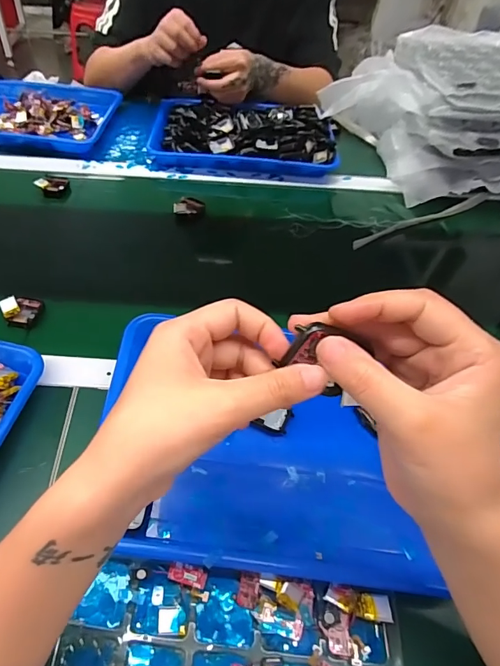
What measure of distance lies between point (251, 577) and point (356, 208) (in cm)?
72.7

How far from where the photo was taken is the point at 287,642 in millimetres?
294

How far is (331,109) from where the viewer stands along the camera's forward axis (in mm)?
826

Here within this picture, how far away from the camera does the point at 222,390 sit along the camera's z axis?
0.19 m

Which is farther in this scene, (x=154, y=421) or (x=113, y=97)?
(x=113, y=97)

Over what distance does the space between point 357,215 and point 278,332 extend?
710 millimetres

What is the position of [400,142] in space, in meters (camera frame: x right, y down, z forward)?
(0.232, -0.300, 0.768)

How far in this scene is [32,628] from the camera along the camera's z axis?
0.19 m

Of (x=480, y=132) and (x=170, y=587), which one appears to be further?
(x=480, y=132)

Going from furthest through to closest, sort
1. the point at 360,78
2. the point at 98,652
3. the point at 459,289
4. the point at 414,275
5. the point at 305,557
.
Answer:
the point at 414,275, the point at 459,289, the point at 360,78, the point at 305,557, the point at 98,652

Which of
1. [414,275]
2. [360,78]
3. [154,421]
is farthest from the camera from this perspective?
[414,275]

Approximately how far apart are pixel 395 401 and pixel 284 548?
208 millimetres

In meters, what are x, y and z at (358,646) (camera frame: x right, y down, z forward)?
(0.077, 0.229, 0.294)

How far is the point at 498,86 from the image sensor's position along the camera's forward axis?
72.9 cm

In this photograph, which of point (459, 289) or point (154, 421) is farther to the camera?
point (459, 289)

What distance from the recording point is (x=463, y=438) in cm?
19.3

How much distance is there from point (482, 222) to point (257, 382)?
711 millimetres

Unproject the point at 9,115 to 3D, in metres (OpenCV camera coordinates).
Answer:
(-0.441, -0.388, 0.747)

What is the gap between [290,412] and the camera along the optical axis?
1.348 feet

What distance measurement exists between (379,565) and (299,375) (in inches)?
8.52

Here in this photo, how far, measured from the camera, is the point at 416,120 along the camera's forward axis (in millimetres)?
763

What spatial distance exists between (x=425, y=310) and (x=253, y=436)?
22.4 cm

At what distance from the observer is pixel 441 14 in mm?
2309
